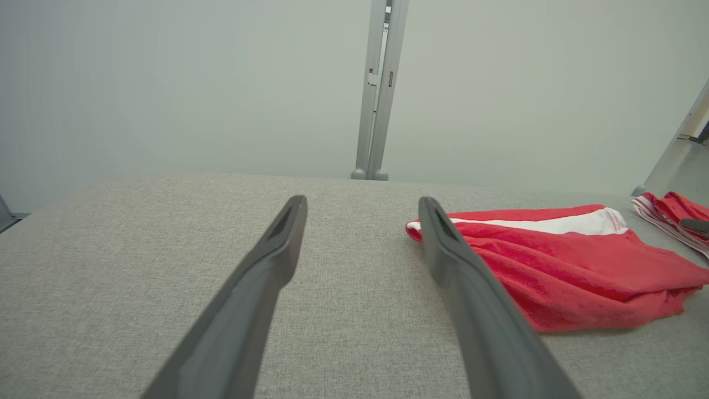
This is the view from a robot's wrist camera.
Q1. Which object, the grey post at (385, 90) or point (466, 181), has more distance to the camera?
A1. point (466, 181)

